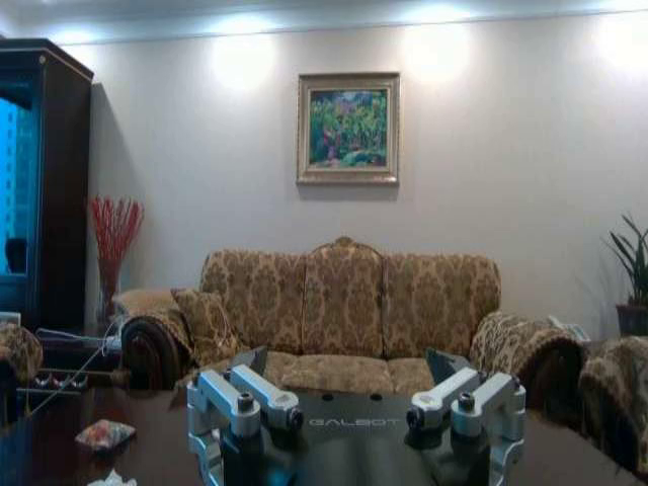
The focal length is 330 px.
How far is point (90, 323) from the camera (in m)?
2.657
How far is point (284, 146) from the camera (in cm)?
258.9
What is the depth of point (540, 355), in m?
1.445
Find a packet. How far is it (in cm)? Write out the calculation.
Location: (105, 434)
Endpoints: (96, 421), (114, 448)
Size in pixels = sqrt((114 - 96)^2 + (448 - 421)^2) = 32 px
True size: about 7.8 cm
Depth = focal length * true size / size in pixels = 330 * 7.8 / 32 = 80.4 cm
